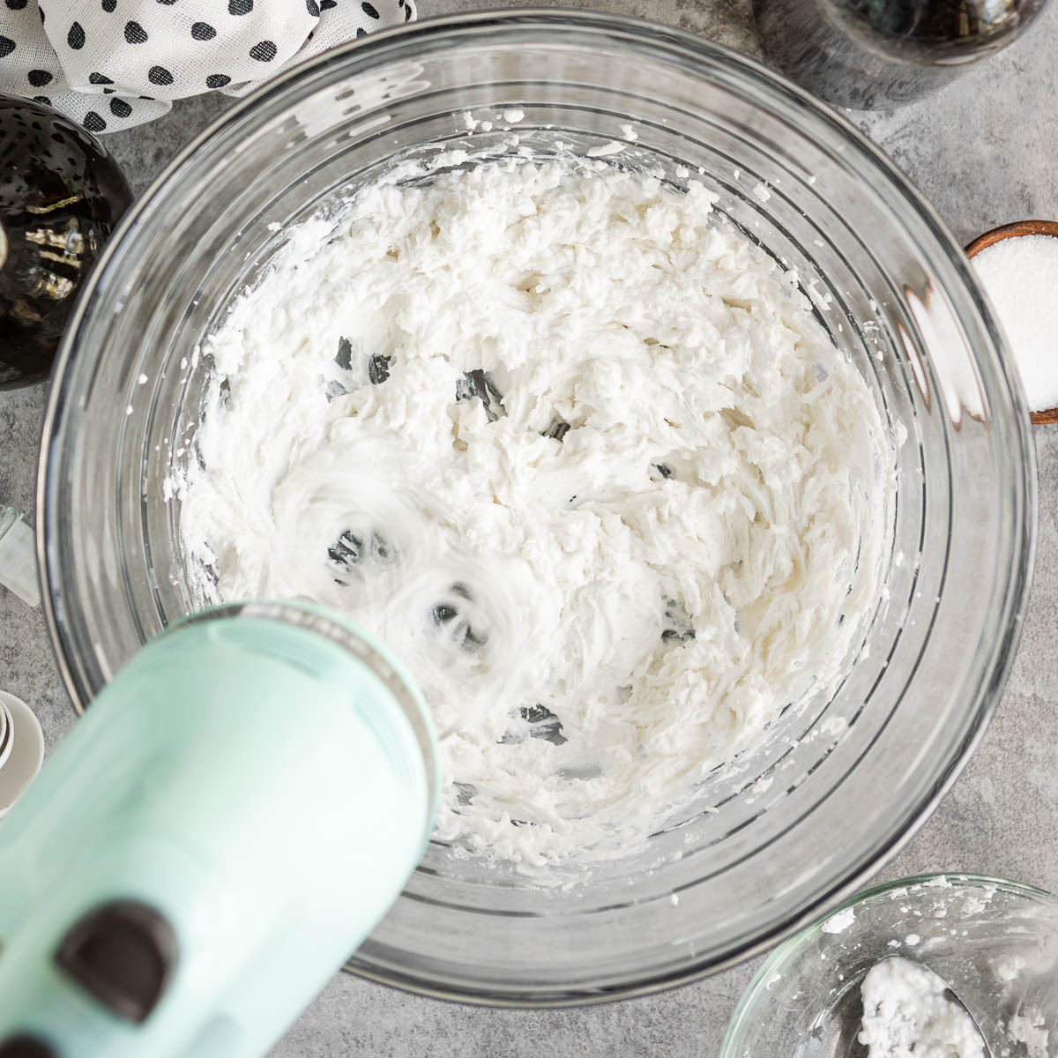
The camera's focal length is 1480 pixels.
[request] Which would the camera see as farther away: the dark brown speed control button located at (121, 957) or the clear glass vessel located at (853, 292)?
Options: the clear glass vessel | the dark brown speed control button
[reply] the clear glass vessel
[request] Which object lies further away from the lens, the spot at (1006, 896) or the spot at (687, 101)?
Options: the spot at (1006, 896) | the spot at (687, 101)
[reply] the spot at (1006, 896)
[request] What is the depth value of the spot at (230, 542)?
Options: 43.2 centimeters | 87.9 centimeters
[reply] 43.2 centimeters
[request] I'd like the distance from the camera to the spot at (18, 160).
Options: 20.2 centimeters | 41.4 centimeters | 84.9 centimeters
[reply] 41.4 centimeters
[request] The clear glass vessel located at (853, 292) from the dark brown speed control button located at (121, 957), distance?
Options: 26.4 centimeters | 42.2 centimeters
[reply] 26.4 centimeters
